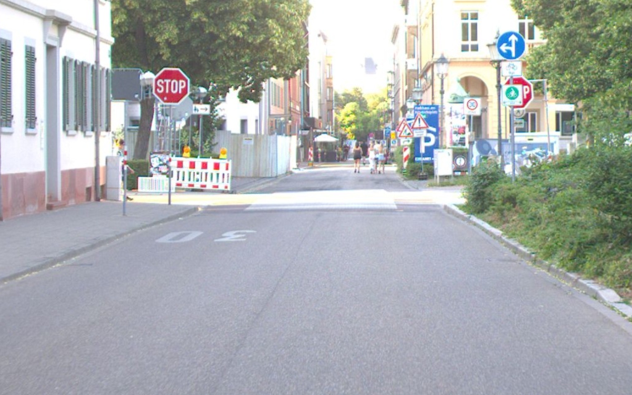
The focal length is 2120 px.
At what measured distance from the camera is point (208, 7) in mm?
70212

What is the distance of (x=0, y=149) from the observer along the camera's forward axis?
37.3 m

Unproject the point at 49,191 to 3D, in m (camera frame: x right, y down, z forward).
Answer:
(-5.29, -0.11, 42.35)

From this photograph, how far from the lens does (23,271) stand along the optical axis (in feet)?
84.8

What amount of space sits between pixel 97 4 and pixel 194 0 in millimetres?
26561

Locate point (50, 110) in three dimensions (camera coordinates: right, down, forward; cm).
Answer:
(-531, -173, 4264)

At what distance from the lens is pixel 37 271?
2588 centimetres

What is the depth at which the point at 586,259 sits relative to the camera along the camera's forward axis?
79.1ft

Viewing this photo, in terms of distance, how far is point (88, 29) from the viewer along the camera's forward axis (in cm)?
4695

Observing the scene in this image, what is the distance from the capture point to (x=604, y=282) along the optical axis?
21994 millimetres

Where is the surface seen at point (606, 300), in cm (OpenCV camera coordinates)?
(280, 99, 2034)

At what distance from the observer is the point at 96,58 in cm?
4937

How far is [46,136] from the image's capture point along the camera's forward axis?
42.2m
